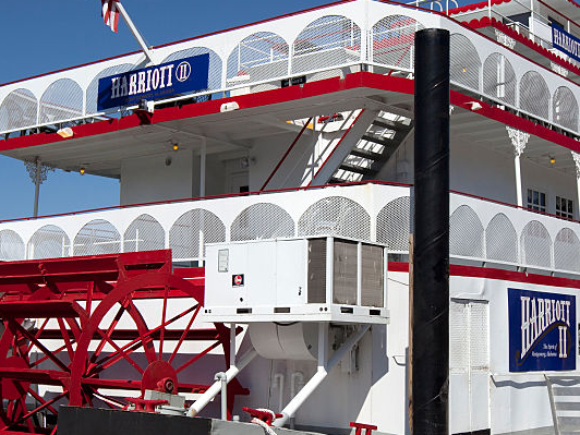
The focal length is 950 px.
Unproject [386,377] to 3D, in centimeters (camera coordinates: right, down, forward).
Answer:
(108, 179, 1062)

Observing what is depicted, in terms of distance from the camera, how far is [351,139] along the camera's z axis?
42.9ft

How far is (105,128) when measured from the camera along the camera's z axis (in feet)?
47.5

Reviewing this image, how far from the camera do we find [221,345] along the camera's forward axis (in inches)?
481

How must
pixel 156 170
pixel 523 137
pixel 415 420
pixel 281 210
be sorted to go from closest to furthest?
pixel 415 420
pixel 281 210
pixel 523 137
pixel 156 170

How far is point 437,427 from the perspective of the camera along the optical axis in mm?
9321

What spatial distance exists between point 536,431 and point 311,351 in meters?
3.69

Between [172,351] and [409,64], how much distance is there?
4.91 metres

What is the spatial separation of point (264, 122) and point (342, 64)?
7.65ft

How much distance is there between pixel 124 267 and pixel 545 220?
564 cm

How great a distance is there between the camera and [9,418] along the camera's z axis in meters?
14.1

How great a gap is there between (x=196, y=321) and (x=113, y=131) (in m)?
3.40

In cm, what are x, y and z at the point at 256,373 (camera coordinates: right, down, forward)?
(-41, 190, 1161)

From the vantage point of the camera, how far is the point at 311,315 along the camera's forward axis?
9804 millimetres

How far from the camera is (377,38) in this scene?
462 inches

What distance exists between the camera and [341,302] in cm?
991

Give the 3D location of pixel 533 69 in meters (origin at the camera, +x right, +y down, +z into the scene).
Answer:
(3.61, -2.20, 13.96)

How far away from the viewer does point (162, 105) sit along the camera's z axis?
45.6 ft

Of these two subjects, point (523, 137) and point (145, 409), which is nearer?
point (145, 409)

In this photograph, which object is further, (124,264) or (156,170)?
(156,170)

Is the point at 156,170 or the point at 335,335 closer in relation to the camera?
the point at 335,335

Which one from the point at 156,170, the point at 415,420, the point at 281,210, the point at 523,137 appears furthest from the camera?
the point at 156,170

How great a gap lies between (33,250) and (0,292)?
1.14m
